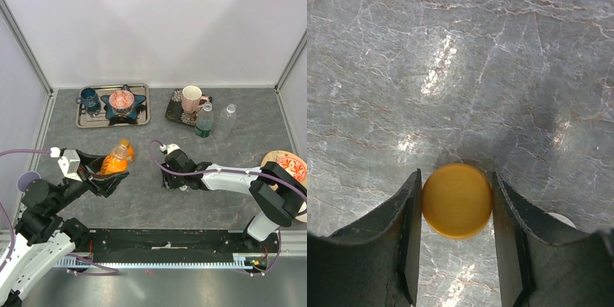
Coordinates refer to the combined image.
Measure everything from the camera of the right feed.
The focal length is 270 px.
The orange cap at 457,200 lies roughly 1.4cm from the fingertips.
